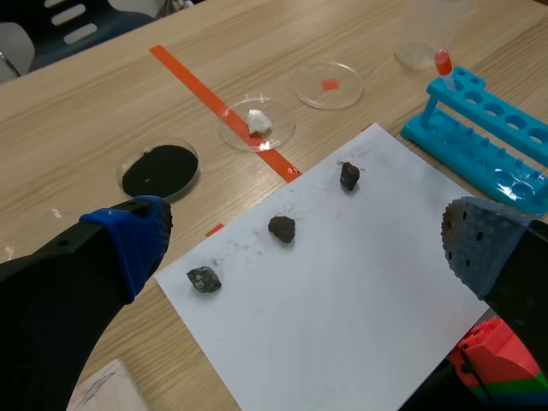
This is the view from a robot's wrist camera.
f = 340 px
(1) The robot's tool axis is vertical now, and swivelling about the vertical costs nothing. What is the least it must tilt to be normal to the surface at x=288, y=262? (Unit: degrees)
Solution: 0°.
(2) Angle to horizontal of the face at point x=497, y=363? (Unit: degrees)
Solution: 84°.
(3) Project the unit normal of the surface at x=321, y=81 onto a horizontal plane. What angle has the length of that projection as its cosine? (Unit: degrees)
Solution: 90°.
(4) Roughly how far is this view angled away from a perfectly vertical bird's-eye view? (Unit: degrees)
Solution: 33°.
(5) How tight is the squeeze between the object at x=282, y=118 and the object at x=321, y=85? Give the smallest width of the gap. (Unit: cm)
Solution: 2.6 cm.
